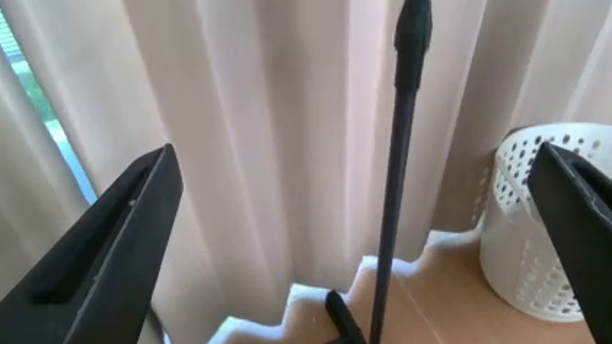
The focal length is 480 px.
The estimated depth of the spot at pixel (405, 29) from the camera is 45.3 cm.
Of the spot at pixel (114, 18) and the spot at pixel (420, 134), the camera is farther from the spot at pixel (420, 134).
From the lens, the spot at pixel (609, 118) is about 114.4 cm away.
The 3D distance between the spot at pixel (353, 88) and the spot at pixel (420, 134) comes to 23.7 cm.
The direct distance between the spot at pixel (190, 50) and the spot at pixel (405, 29) works out to 27.1 cm.
